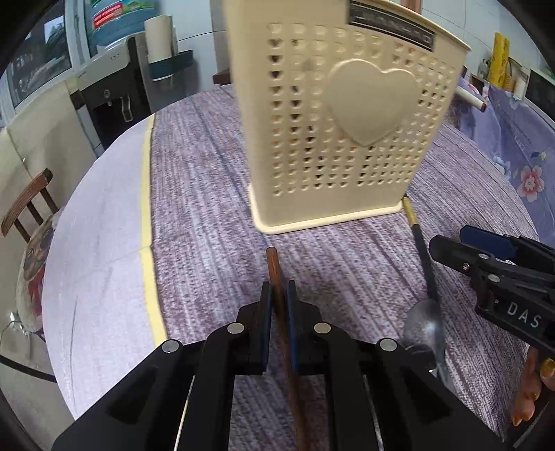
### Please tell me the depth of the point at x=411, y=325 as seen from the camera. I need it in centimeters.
10.6 cm.

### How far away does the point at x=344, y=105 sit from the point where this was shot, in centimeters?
8.3 cm.

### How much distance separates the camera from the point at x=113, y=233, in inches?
6.2 in.

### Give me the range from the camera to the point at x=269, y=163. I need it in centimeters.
10.8 cm.

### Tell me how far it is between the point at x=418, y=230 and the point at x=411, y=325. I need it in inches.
3.2 in.

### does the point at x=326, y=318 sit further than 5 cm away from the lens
Yes.

